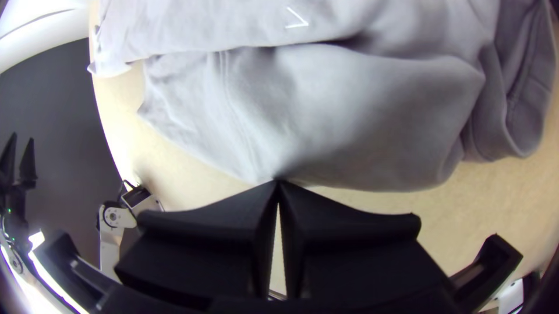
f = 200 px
(1) please estimate depth for the t-shirt @ column 326, row 116
(Unit: centimetres) Roughly is fine.
Solution: Roughly 9 cm from the viewpoint.
(2) Which would the camera see as farther away: the spot at column 375, row 139 or the spot at column 319, row 279?
Solution: The spot at column 375, row 139, by depth.
(3) Check: the spot at column 309, row 10 nearer than 10 cm to camera? Yes or no?
Solution: yes
(4) How far into the scene is the spot at column 143, row 206, counting from the camera in centimetres? Roughly is fine.
Solution: The depth is 30 cm.
(5) What depth does the camera see the spot at column 212, row 54 at in centimetres? Roughly is fine.
Solution: I'd estimate 11 cm.
(6) Is the separation between the spot at column 409, row 146 and the camera under 20 cm? Yes or no?
Solution: yes
(7) What is the distance between the t-shirt @ column 326, row 116 and the spot at column 309, row 10, measured point to point in centimetres? Roughly is fine.
Solution: My estimate is 5 cm.
